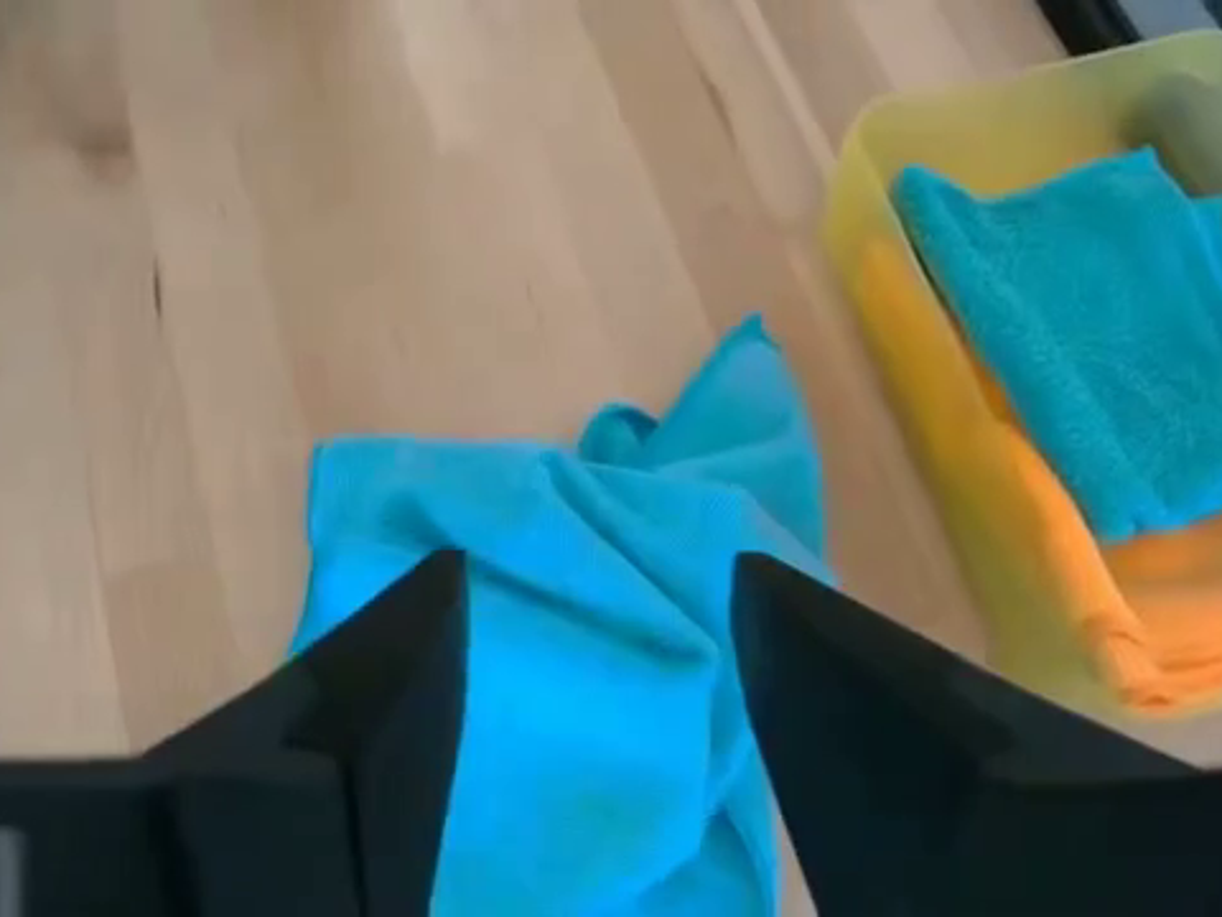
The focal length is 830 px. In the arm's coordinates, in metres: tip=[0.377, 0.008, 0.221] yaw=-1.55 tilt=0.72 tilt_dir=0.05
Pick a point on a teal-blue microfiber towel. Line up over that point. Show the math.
Teal-blue microfiber towel: pixel (563, 612)
Going straight down, the gripper lands at: (586, 699)
Offset right in the picture ≈ -0.007 m
Offset up in the picture ≈ 0.028 m
Picture right, in the arm's axes = (cos(yaw), sin(yaw)) = (cos(-1.55), sin(-1.55)) = (0.021, -1.000)
Picture up, in the arm's axes = (-sin(yaw), cos(yaw)) = (1.000, 0.021)
Move = offset right × picture right + offset up × picture up = -0.007 × (0.021, -1.000) + 0.028 × (1.000, 0.021) = (0.028, 0.008) m
Target = tip + move = (0.377, 0.008) + (0.028, 0.008) = (0.405, 0.016) m
Length of the move = √(0.028² + 0.008²) = 0.029 m
Lined up before the move (within 0.02 m)? 0.029 ≥ 0.02, so no
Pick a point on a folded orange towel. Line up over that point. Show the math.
Folded orange towel: pixel (1197, 612)
Going straight down, the gripper lands at: (586, 699)
Offset right in the picture ≈ 0.210 m
Offset up in the picture ≈ 0.029 m
Picture right, in the arm's axes = (cos(yaw), sin(yaw)) = (cos(-1.55), sin(-1.55)) = (0.021, -1.000)
Picture up, in the arm's axes = (-sin(yaw), cos(yaw)) = (1.000, 0.021)
Move = offset right × picture right + offset up × picture up = 0.210 × (0.021, -1.000) + 0.029 × (1.000, 0.021) = (0.033, -0.209) m
Target = tip + move = (0.377, 0.008) + (0.033, -0.209) = (0.410, -0.201) m
Length of the move = √(0.033² + (-0.209)²) = 0.212 m
Lined up before the move (within 0.02 m)? 0.212 ≥ 0.02, so no
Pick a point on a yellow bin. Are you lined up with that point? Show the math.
Yellow bin: pixel (871, 177)
Going straight down, the gripper lands at: (586, 699)
Offset right in the picture ≈ 0.119 m
Offset up in the picture ≈ 0.206 m
Picture right, in the arm's axes = (cos(yaw), sin(yaw)) = (cos(-1.55), sin(-1.55)) = (0.021, -1.000)
Picture up, in the arm's axes = (-sin(yaw), cos(yaw)) = (1.000, 0.021)
Move = offset right × picture right + offset up × picture up = 0.119 × (0.021, -1.000) + 0.206 × (1.000, 0.021) = (0.208, -0.115) m
Target = tip + move = (0.377, 0.008) + (0.208, -0.115) = (0.585, -0.107) m
Length of the move = √(0.208² + (-0.115)²) = 0.238 m
Lined up (within 0.02 m)? 0.238 ≥ 0.02, so no
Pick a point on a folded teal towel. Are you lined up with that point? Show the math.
Folded teal towel: pixel (1123, 332)
Going straight down, the gripper lands at: (586, 699)
Offset right in the picture ≈ 0.215 m
Offset up in the picture ≈ 0.141 m
Picture right, in the arm's axes = (cos(yaw), sin(yaw)) = (cos(-1.55), sin(-1.55)) = (0.021, -1.000)
Picture up, in the arm's axes = (-sin(yaw), cos(yaw)) = (1.000, 0.021)
Move = offset right × picture right + offset up × picture up = 0.215 × (0.021, -1.000) + 0.141 × (1.000, 0.021) = (0.146, -0.212) m
Target = tip + move = (0.377, 0.008) + (0.146, -0.212) = (0.523, -0.204) m
Length of the move = √(0.146² + (-0.212)²) = 0.257 m
Lined up (within 0.02 m)? 0.257 ≥ 0.02, so no
